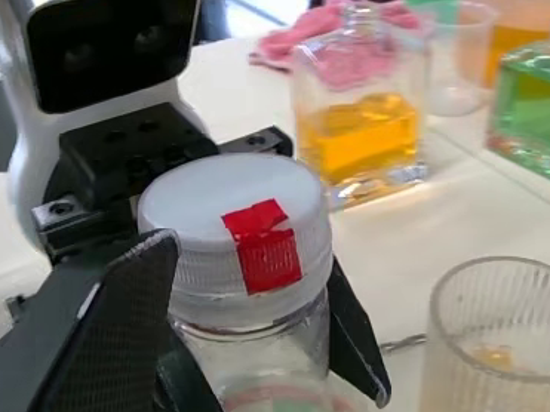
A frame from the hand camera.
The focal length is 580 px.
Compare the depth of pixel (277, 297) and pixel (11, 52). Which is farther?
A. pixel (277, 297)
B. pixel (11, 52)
B
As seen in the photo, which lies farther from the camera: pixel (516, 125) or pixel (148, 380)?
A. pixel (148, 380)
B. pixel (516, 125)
B
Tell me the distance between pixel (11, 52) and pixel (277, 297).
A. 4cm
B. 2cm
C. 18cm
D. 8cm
D
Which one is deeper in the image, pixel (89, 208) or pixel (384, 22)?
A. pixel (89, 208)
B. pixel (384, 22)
B
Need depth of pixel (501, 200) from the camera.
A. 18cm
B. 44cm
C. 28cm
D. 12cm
B
